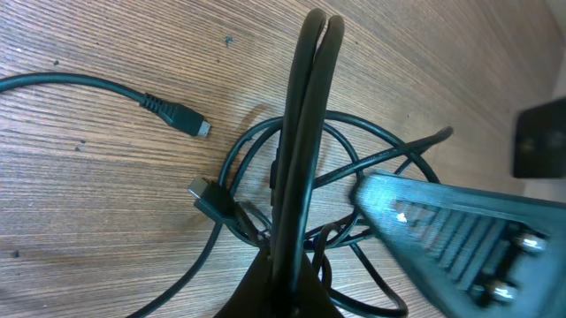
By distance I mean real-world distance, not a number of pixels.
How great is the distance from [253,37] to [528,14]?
21.77 inches

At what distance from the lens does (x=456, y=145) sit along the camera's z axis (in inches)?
16.88

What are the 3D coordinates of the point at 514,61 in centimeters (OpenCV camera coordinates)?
(40.5, -17.3, 49.7)

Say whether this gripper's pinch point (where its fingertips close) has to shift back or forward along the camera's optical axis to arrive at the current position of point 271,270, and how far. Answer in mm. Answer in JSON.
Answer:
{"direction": "back", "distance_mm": 25}

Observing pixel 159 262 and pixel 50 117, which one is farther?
pixel 159 262

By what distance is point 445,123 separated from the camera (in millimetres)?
395

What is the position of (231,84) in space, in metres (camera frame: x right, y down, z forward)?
(-0.037, -0.054, 0.205)

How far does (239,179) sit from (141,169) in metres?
0.068

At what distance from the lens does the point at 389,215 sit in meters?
0.125

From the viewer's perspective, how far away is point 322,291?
0.065 meters

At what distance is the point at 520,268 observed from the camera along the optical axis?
0.108 m

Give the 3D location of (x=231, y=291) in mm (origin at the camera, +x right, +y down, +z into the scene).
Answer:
(-44, 111, 239)

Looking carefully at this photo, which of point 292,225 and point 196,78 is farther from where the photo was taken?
point 196,78

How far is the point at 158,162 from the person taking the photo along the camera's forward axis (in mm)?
186

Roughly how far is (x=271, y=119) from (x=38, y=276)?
175 millimetres

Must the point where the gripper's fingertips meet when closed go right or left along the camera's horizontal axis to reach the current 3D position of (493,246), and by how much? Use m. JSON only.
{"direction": "right", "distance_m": 0.085}

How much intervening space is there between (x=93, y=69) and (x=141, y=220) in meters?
0.095

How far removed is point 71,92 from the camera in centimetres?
15.3

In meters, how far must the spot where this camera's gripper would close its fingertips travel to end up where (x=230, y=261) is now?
0.152

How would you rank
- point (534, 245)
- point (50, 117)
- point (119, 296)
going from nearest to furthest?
point (534, 245)
point (50, 117)
point (119, 296)

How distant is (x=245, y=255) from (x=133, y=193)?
4.12 inches

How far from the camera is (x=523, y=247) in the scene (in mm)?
109

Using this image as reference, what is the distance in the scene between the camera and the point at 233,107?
20.9 cm

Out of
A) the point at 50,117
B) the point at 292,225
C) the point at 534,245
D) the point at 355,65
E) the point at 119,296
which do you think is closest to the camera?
the point at 292,225

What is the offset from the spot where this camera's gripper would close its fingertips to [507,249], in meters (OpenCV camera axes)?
(0.089, 0.002, 0.016)

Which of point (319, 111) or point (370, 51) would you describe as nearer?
point (319, 111)
